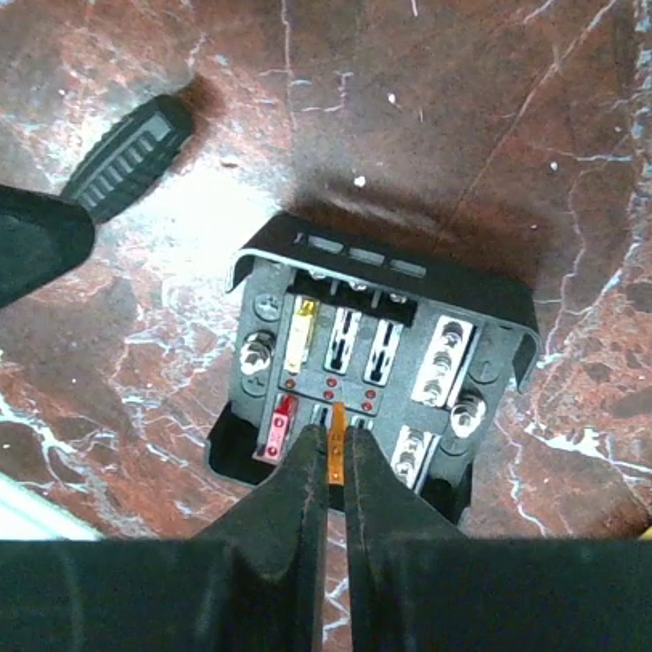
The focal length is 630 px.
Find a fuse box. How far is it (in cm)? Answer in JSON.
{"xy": [415, 341], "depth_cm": 18.1}
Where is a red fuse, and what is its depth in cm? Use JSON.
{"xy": [283, 413], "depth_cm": 20.3}
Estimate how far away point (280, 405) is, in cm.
20.2
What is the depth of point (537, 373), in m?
0.206
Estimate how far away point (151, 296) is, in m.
0.220
